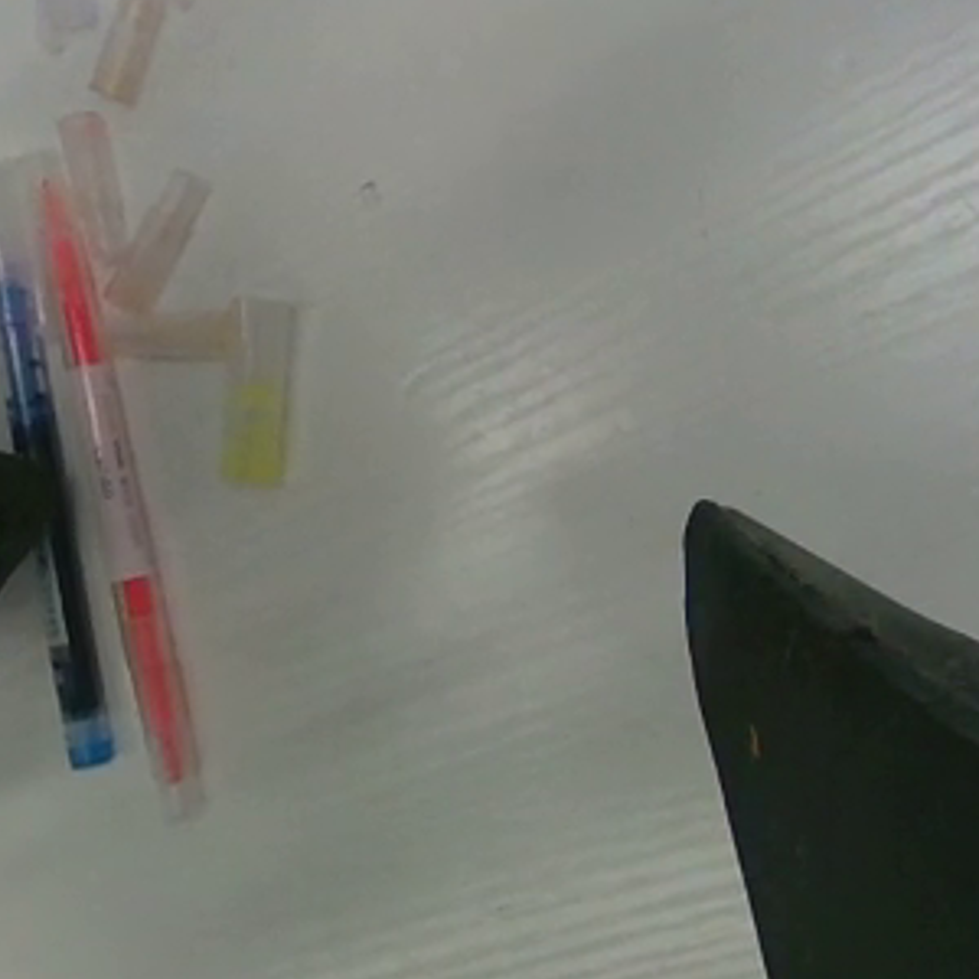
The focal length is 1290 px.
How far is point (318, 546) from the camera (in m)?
0.271
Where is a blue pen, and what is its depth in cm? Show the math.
Pixel: (8, 256)
Edge pixels: (4, 164), (76, 767)
Size in the image = √((76 − 4)² + (767 − 164)²) = 607 px
Actual size ≈ 14.0 cm
Depth = focal length × actual size / size in the image = 1290 × 14.0 / 607 = 29.8 cm
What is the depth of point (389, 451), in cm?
26.5
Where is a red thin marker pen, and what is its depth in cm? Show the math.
Pixel: (125, 520)
Edge pixels: (49, 180), (186, 811)
Size in the image = √((186 − 49)² + (811 − 180)²) = 646 px
Actual size ≈ 14.6 cm
Depth = focal length × actual size / size in the image = 1290 × 14.6 / 646 = 29.2 cm
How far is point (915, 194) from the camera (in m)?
0.227
